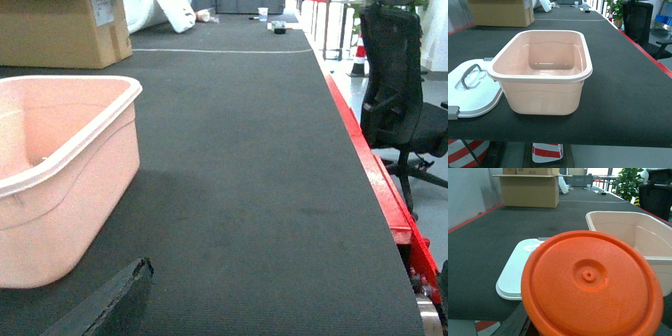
Query: Determine if the box located at (x=40, y=172) is positioned left of the end effector.
Result: yes
Query: Along the line the hand is pointing, how far ahead of the fingertips does the box located at (x=40, y=172) lie? Roughly is fine. Write numbers in words.
Result: one hundred eighty-one millimetres
